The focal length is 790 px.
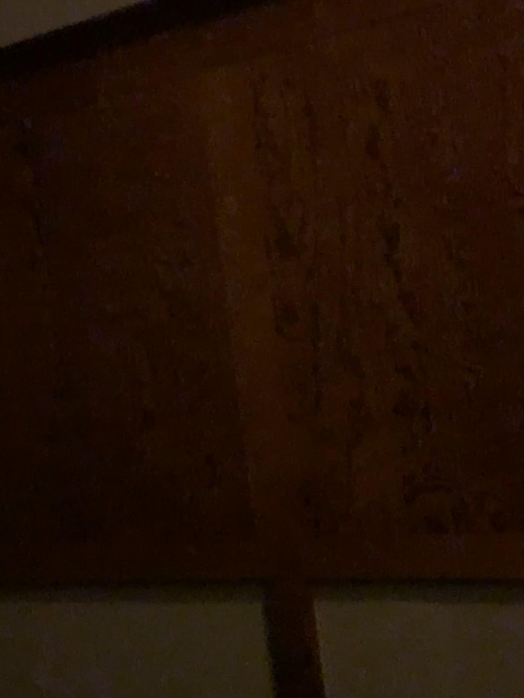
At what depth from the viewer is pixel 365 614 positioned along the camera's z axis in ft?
5.94

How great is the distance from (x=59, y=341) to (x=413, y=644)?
1134mm

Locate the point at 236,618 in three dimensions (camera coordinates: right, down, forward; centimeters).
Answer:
(-6, 66, 193)

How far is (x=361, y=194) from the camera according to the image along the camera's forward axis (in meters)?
1.73

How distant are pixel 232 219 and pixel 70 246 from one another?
0.45m

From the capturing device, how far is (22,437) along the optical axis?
2.15 meters

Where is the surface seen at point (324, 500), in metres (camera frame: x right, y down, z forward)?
(0.14, 0.35, 1.80)

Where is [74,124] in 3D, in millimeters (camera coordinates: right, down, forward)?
(-465, -556, 1992)

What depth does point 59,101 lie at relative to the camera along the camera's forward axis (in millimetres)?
2000

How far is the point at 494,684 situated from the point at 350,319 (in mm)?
860

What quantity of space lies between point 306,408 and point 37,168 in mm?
930

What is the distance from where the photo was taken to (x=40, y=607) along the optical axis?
2.19 m

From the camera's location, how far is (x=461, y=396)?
167 centimetres

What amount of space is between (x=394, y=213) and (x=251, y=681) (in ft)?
3.83

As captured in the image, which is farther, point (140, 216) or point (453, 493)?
point (140, 216)

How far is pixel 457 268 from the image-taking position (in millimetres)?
1657

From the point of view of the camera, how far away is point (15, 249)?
6.85 feet

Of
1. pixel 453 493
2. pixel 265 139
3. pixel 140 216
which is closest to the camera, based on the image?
pixel 453 493

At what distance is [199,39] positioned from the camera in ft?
6.07

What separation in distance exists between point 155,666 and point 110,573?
0.88ft

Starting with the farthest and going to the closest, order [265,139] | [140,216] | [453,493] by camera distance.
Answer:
[140,216]
[265,139]
[453,493]
